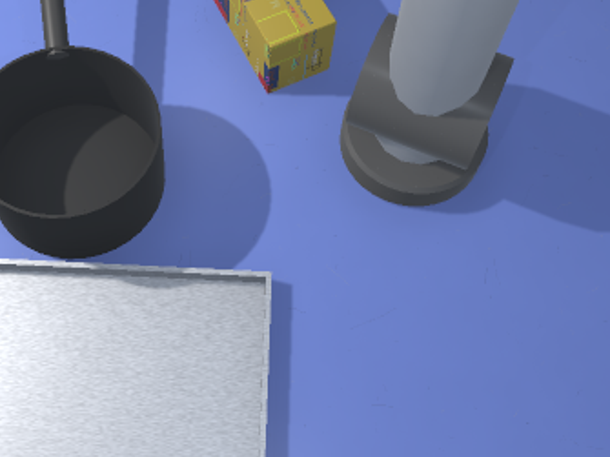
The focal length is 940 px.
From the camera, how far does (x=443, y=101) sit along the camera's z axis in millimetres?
755

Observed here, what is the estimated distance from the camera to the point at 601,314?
2.817ft

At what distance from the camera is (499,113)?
3.073ft

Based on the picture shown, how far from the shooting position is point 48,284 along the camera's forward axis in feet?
2.715

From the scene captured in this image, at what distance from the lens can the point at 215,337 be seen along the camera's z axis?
0.819 m

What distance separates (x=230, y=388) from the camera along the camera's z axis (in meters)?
0.802

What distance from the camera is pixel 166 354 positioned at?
81.0cm

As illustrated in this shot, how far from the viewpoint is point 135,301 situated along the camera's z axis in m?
0.827

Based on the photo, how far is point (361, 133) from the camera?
87.6 centimetres
